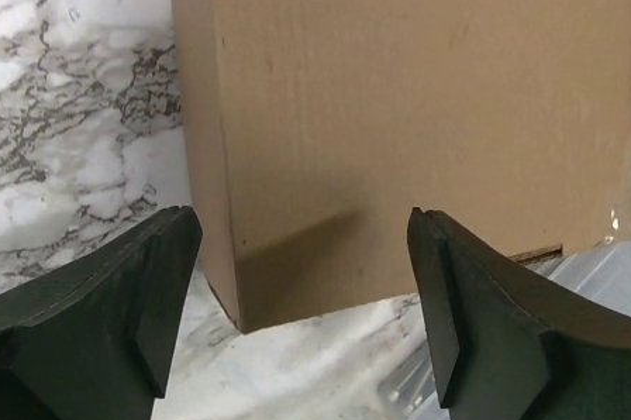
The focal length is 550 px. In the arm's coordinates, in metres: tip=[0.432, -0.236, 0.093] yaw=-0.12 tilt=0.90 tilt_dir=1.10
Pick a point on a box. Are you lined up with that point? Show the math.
Box: pixel (427, 0)
Going straight down, the gripper lands at: (288, 215)
Error right in the picture ≈ 0.044 m
Error up in the picture ≈ 0.064 m
Picture right, in the arm's axes = (cos(yaw), sin(yaw)) = (cos(-0.12), sin(-0.12)) = (0.993, -0.120)
Picture up, in the arm's axes = (-sin(yaw), cos(yaw)) = (0.120, 0.993)
Move = error right × picture right + error up × picture up = 0.044 × (0.993, -0.120) + 0.064 × (0.120, 0.993) = (0.051, 0.058) m
Target = tip + move = (0.432, -0.236) + (0.051, 0.058) = (0.483, -0.178) m
Distance to move = √(0.051² + 0.058²) = 0.077 m
Lined up (within 0.02 m)? 0.077 ≥ 0.02, so no
